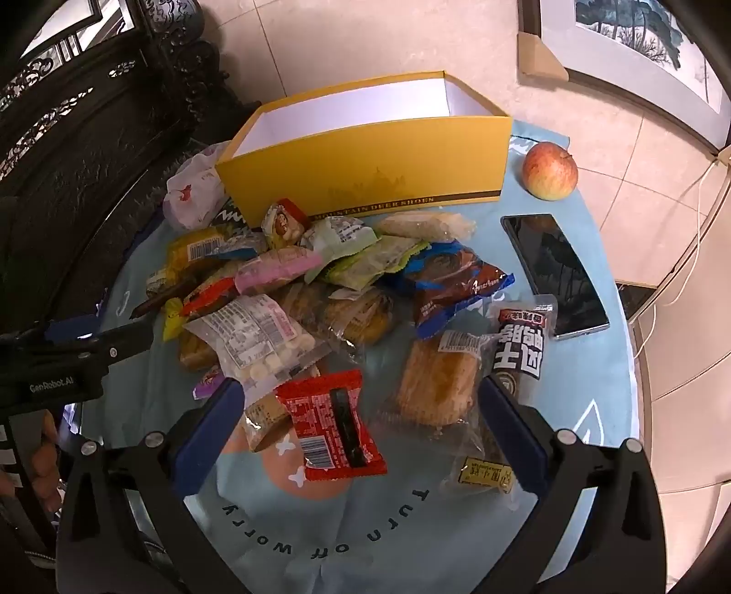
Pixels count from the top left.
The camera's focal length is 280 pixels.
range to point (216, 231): 12.7 inches
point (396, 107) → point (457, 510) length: 21.0 inches
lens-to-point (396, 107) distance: 15.4 inches
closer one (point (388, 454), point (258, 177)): point (388, 454)
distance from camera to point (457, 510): 6.0 inches
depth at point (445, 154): 10.1 inches
